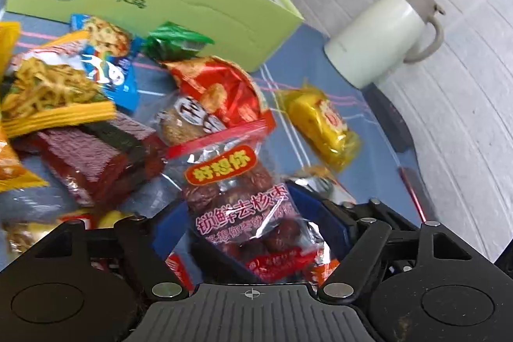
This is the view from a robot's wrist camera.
Moving the blue packet located at (113,56) over to the yellow packet located at (324,123) requires a horizontal shift in the frame to the right.
In the photo, the noodle packet located at (55,88) appears, relative to the red crisp packet located at (219,88), more to the left.
Compared with the white jug located at (387,37), the blue packet located at (113,56) is, in distance from the camera, closer.
toward the red crisp packet located at (219,88), the camera-relative depth direction for the white jug located at (387,37): closer
